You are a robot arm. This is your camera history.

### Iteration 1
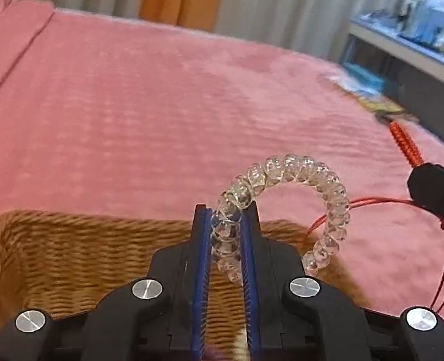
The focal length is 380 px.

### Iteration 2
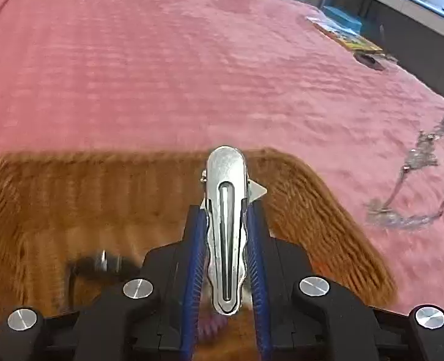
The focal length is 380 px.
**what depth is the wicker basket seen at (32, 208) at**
That's 28.2 cm.

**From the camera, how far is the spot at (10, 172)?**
I'd say 26.1 cm.

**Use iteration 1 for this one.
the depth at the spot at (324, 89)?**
Its depth is about 107.4 cm.

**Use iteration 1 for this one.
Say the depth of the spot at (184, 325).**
I'd say 7.5 cm.

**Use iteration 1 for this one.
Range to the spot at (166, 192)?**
Maybe 44.8 cm.

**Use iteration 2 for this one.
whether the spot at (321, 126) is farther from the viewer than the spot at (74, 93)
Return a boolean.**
True

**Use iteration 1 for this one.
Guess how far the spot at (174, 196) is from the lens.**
The depth is 44.4 cm.

